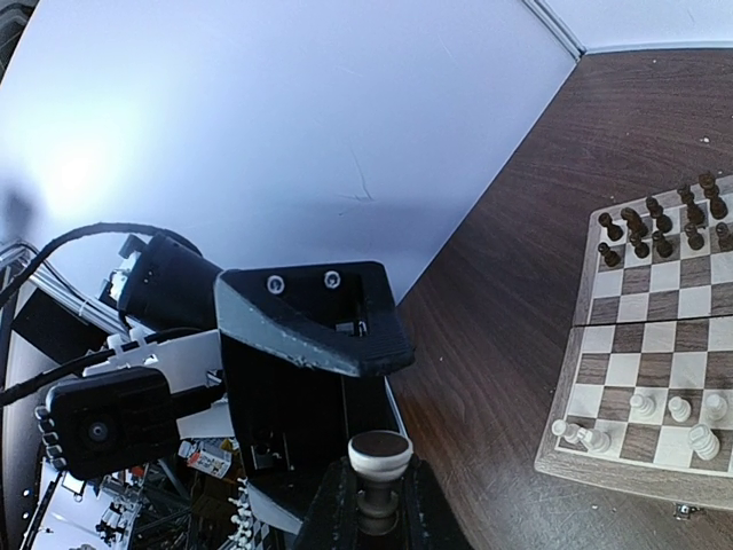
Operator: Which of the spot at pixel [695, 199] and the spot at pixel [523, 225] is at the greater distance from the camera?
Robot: Farther: the spot at pixel [523, 225]
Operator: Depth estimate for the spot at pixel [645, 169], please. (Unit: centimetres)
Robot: Somewhere near 38 centimeters.
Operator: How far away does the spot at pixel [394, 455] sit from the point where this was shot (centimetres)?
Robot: Around 8 centimeters.
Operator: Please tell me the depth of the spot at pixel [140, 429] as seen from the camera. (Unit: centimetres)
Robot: About 12 centimeters.
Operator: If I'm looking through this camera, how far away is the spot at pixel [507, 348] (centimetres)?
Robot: Approximately 44 centimeters.
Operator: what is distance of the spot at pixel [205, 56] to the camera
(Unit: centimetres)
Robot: The camera is 55 centimeters from the spot at pixel [205, 56].
